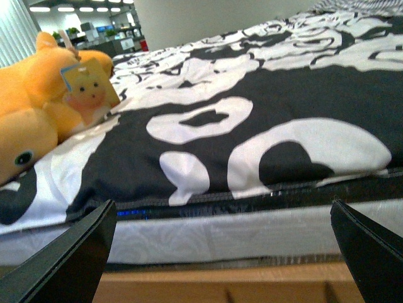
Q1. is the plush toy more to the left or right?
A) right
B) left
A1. B)

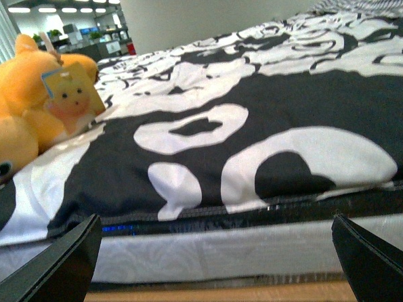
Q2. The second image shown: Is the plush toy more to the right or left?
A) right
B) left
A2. B)

